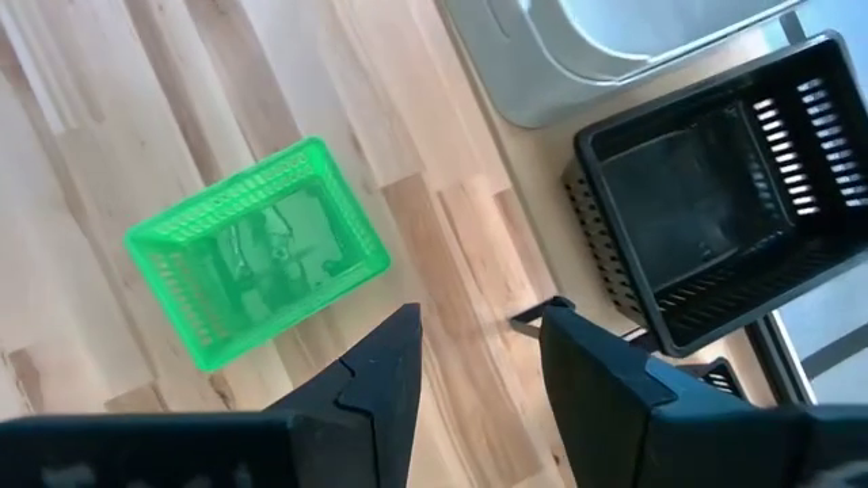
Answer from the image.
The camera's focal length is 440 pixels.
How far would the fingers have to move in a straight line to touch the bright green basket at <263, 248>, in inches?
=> Roughly 11.9 inches.
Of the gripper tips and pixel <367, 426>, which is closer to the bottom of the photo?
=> Pixel <367, 426>.
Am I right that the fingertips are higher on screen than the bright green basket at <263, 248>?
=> No.
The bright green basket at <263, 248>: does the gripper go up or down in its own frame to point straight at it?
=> Down.
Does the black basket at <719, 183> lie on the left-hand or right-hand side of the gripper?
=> right
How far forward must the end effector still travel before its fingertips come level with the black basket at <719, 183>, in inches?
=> 6.4 inches.
